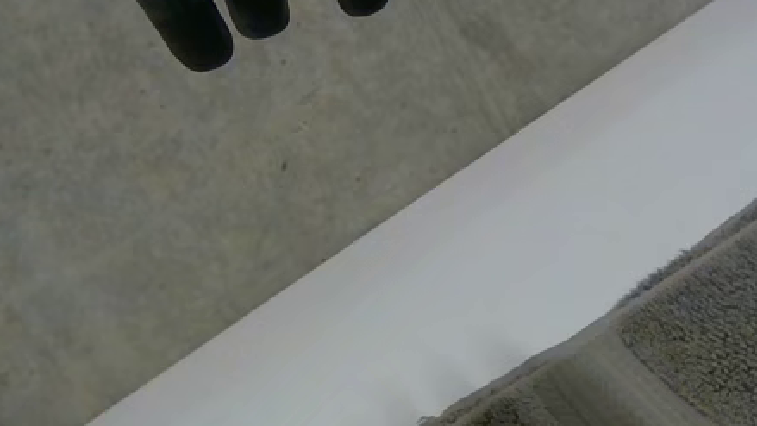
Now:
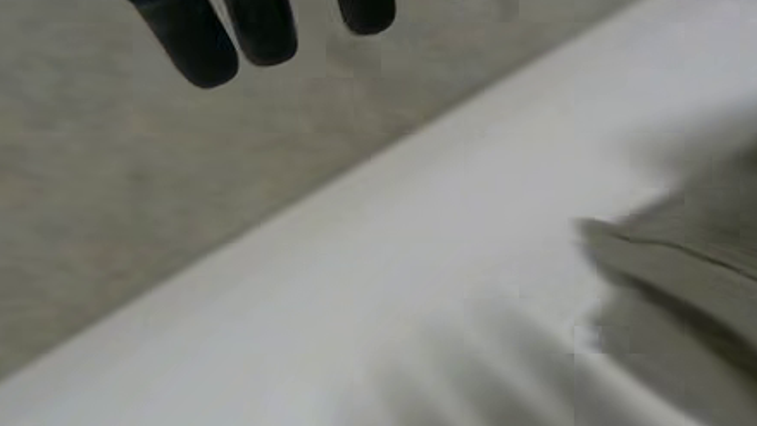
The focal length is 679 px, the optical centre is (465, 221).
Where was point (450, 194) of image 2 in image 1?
[624, 155]
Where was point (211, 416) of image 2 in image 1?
[434, 376]
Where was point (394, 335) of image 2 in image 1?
[622, 282]
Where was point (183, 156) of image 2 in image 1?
[329, 143]
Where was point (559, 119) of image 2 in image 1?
[722, 77]
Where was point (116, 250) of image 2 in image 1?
[268, 241]
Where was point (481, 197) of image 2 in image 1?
[664, 153]
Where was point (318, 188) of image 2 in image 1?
[458, 171]
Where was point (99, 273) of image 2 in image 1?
[252, 264]
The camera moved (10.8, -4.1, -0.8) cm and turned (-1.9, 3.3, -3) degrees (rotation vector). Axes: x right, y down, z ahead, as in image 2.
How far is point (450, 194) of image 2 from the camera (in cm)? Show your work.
In image 1: (624, 155)
Lens distortion: small
Without the rotation = (624, 155) rotated by (1.9, -3.3, 3) degrees = (588, 140)
Shift in x = 588 - 450 = 138 px
Pixels from centre = 588 - 465 = 123 px
Depth = (focal length * move right - pixels from centre * move ahead) / shift = (679 * 10.8 - 123 * (-0.8)) / 138 = (7333.2 - (-98.4)) / 138 = 7431.6 / 138 = 53.9 cm
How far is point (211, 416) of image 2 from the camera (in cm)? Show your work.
In image 1: (434, 376)
Lens distortion: small
Without the rotation = (434, 376) rotated by (1.9, -3.3, 3) degrees = (388, 350)
Shift in x = 388 - 211 = 177 px
Pixels from centre = 388 - 465 = -77 px
Depth = (focal length * move right - pixels from centre * move ahead) / shift = (679 * 10.8 - (-77) * (-0.8)) / 177 = (7333.2 - 61.6) / 177 = 7271.6 / 177 = 41.1 cm
